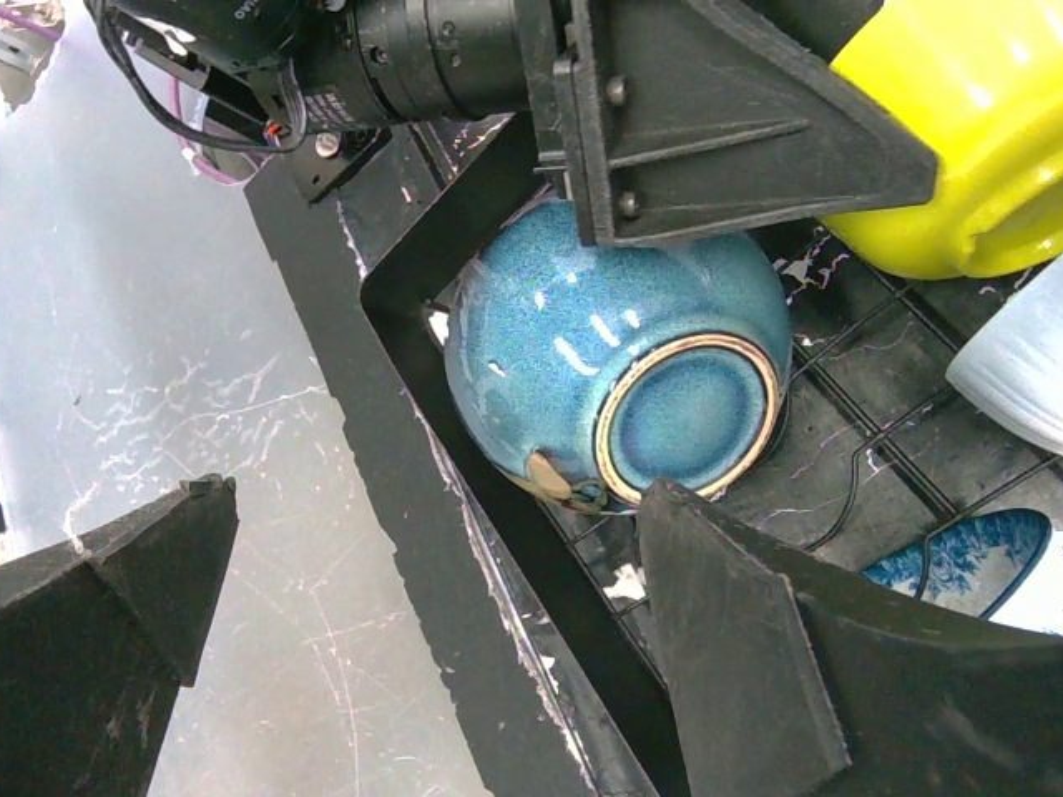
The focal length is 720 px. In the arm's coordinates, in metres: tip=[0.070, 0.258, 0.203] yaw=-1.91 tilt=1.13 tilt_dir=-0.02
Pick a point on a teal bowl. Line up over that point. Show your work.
Teal bowl: at (612, 367)
Going straight down, the gripper lands at: (604, 499)
Offset right in the picture ≈ 0.014 m
Offset up in the picture ≈ 0.037 m
Picture right, in the arm's axes = (cos(yaw), sin(yaw)) = (cos(-1.91), sin(-1.91)) = (-0.333, -0.943)
Picture up, in the arm's axes = (-sin(yaw), cos(yaw)) = (0.943, -0.333)
Move = offset right × picture right + offset up × picture up = 0.014 × (-0.333, -0.943) + 0.037 × (0.943, -0.333) = (0.030, -0.026) m
Goal = tip + move = (0.070, 0.258) + (0.030, -0.026) = (0.100, 0.232) m
Distance to move = √(0.030² + (-0.026)²) = 0.040 m
Already lined up (within 0.02 m)? 0.040 ≥ 0.02, so no
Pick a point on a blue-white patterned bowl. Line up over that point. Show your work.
Blue-white patterned bowl: at (977, 558)
Going straight down, the gripper lands at: (604, 499)
Offset right in the picture ≈ 0.097 m
Offset up in the picture ≈ -0.020 m
Picture right, in the arm's axes = (cos(yaw), sin(yaw)) = (cos(-1.91), sin(-1.91)) = (-0.333, -0.943)
Picture up, in the arm's axes = (-sin(yaw), cos(yaw)) = (0.943, -0.333)
Move = offset right × picture right + offset up × picture up = 0.097 × (-0.333, -0.943) + (-0.020) × (0.943, -0.333) = (-0.051, -0.085) m
Goal = tip + move = (0.070, 0.258) + (-0.051, -0.085) = (0.019, 0.173) m
Distance to move = √((-0.051)² + (-0.085)²) = 0.099 m
Already lined up (within 0.02 m)? 0.099 ≥ 0.02, so no
